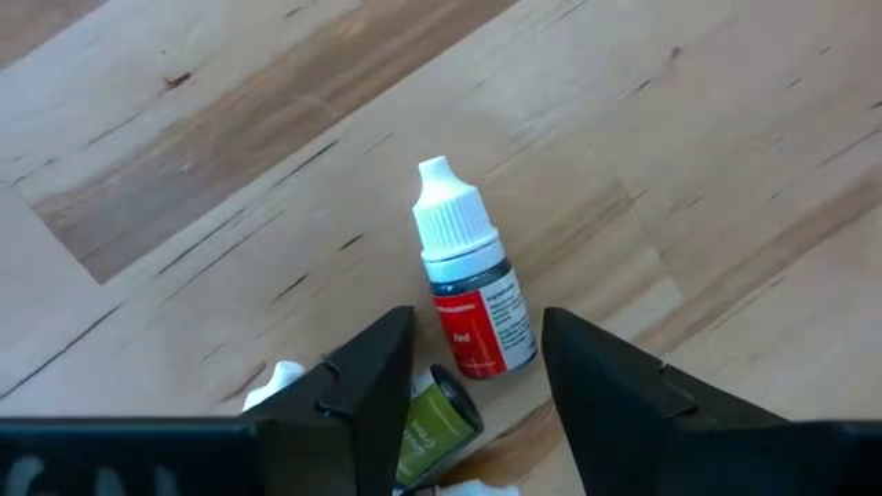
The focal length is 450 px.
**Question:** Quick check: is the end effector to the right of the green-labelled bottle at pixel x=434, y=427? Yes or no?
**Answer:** yes

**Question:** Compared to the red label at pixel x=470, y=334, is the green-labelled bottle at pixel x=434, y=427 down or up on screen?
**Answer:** down

